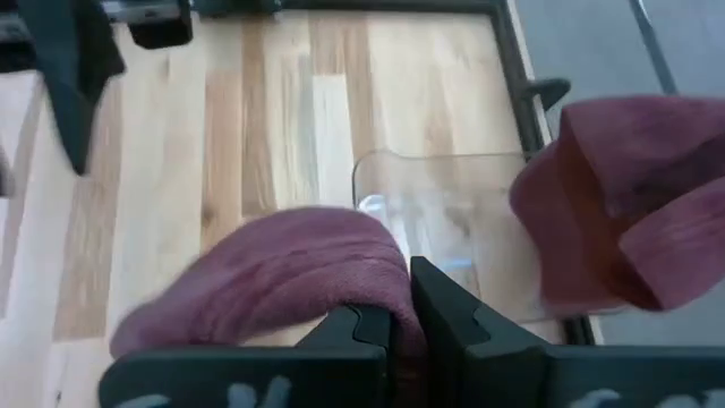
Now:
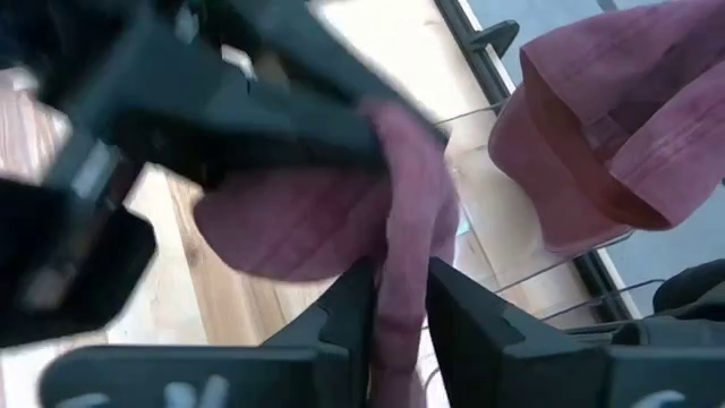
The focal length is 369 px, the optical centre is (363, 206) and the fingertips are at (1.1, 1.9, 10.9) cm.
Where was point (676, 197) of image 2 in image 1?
[675, 284]
